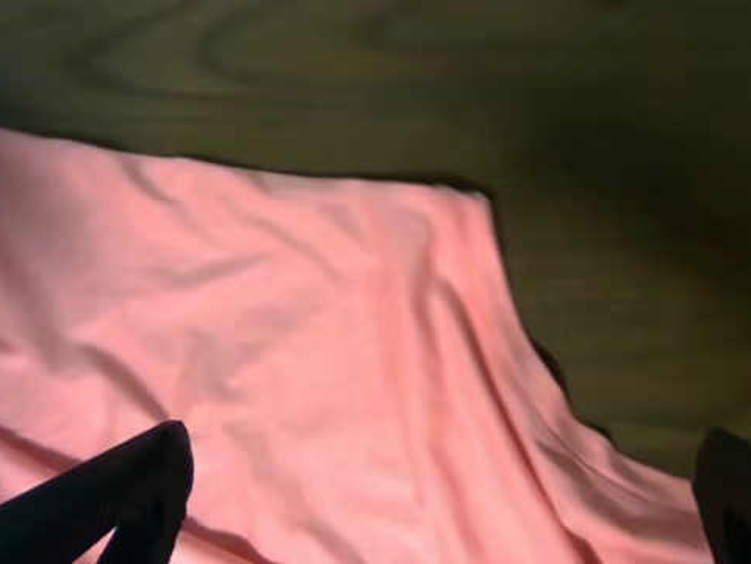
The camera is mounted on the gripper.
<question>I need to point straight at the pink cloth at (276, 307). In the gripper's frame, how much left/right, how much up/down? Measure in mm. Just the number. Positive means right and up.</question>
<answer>[-95, -62]</answer>
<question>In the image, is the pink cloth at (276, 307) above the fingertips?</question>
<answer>yes</answer>
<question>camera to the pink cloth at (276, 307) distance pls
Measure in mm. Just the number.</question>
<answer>287</answer>
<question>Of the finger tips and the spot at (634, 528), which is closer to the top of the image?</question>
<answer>the finger tips</answer>
